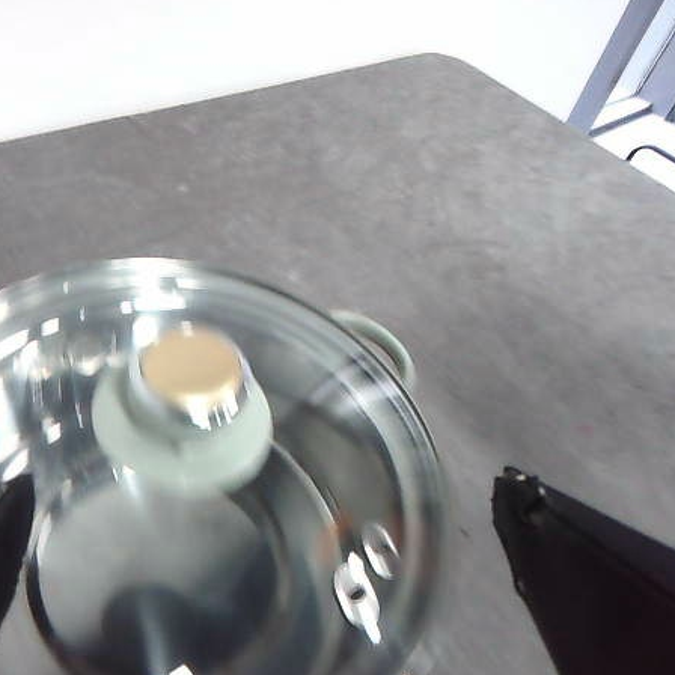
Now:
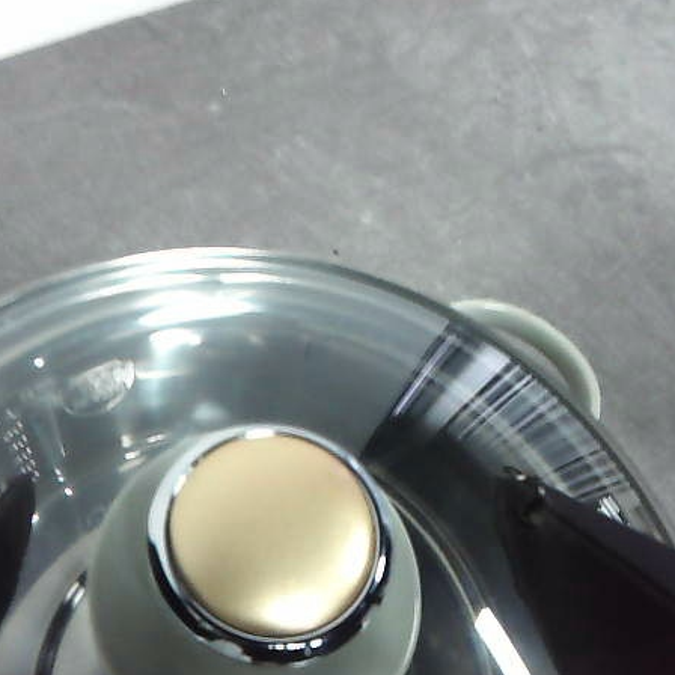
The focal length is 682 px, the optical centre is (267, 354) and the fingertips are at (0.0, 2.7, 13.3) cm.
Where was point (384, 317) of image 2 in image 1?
[283, 316]
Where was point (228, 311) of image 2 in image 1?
[180, 305]
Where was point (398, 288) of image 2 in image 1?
[293, 298]
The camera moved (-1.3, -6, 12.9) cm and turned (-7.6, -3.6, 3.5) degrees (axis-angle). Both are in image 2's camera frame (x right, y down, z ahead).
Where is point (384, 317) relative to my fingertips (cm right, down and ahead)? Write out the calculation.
In image 1: (283, 316)
Lens distortion: small
Without the rotation = (283, 316) rotated by (7.6, 3.6, -3.5) degrees = (321, 222)
Disparity in y = 222 - 317 = -95 px
Pixels from centre = 222 - 354 = -132 px
Depth = (focal length × move down - pixels from centre × move ahead) / disparity = (682 × (-6) - (-132) × 12.9) / (-95) = (-4092 - (-1702.8)) / (-95) = -2389.2 / (-95) = 25.1 cm
Right of the camera = (x - centre x) × depth / focal length = (384 - 267) × 25.1 / 682 = 4.3 cm
Down from the camera = (y - centre y) × depth / focal length = (317 - 354) × 25.1 / 682 = -1.4 cm
From the fingertips = (right, down, depth) - fingertips = (4.3, -1.4, 25.1) - (0.0, 2.7, 13.3) = (4.3, -4.1, 11.8) cm
Would the fingertips close on that exact spot? no
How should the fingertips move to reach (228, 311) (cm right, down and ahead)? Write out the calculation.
In image 1: (180, 305)
Lens distortion: small
Without the rotation = (180, 305) rotated by (7.6, 3.6, -3.5) degrees = (216, 217)
Disparity in y = 217 - 311 = -94 px
Pixels from centre = 217 - 354 = -137 px
Depth = (focal length × move down - pixels from centre × move ahead) / disparity = (682 × (-6) - (-137) × 12.9) / (-94) = (-4092 - (-1767.3)) / (-94) = -2324.7 / (-94) = 24.7 cm
Right of the camera = (x - centre x) × depth / focal length = (228 - 267) × 24.7 / 682 = -1.4 cm
Down from the camera = (y - centre y) × depth / focal length = (311 - 354) × 24.7 / 682 = -1.6 cm
From the fingertips = (right, down, depth) - fingertips = (-1.4, -1.6, 24.7) - (0.0, 2.7, 13.3) = (-1.4, -4.3, 11.4) cm
Would the fingertips close on that exact spot? no
